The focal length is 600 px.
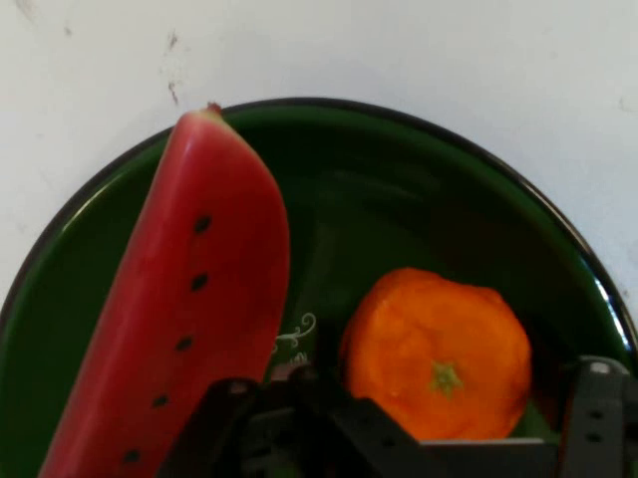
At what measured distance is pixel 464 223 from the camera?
20.1cm

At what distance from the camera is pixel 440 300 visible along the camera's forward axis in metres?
0.165

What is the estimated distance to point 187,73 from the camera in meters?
0.242

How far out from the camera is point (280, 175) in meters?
0.214

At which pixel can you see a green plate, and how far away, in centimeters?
(448, 189), 19.7 centimeters

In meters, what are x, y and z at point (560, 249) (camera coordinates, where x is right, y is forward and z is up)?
(0.071, 0.180, -0.003)

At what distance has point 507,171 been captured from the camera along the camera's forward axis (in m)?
0.185

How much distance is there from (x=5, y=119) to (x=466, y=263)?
19.6 cm

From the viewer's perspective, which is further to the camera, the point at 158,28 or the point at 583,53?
the point at 158,28

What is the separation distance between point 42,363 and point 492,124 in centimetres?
18.6

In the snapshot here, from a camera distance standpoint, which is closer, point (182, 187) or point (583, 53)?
point (182, 187)

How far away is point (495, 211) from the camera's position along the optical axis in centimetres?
19.0

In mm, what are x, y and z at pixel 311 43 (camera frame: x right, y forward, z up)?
(-3, 234, 76)

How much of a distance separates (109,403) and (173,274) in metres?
0.038

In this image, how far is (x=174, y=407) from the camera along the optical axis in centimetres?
17.9

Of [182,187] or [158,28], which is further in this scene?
[158,28]

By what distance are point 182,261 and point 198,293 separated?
0.014 m

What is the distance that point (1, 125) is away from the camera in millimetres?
254
